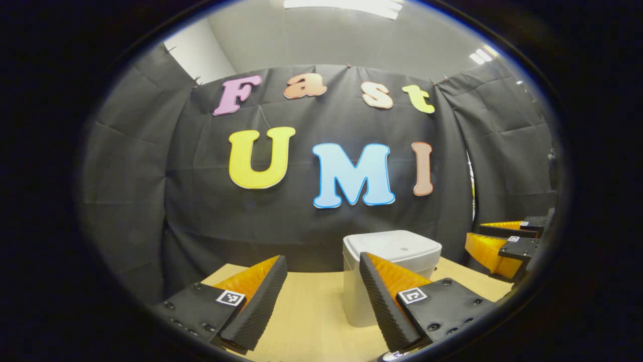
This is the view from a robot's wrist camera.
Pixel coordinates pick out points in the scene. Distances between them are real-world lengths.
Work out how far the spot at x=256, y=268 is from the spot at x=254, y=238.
66.2 cm
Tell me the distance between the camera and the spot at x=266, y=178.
69.7 cm
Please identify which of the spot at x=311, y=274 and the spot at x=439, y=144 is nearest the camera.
the spot at x=311, y=274
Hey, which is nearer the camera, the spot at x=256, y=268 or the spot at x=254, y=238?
the spot at x=256, y=268
